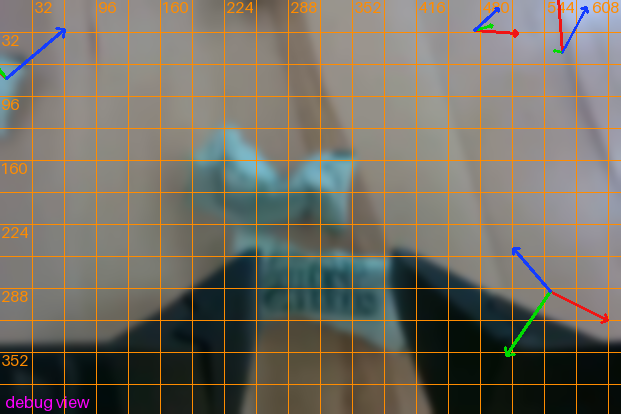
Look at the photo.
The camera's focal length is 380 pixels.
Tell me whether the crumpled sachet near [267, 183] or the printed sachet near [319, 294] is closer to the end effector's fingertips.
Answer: the printed sachet
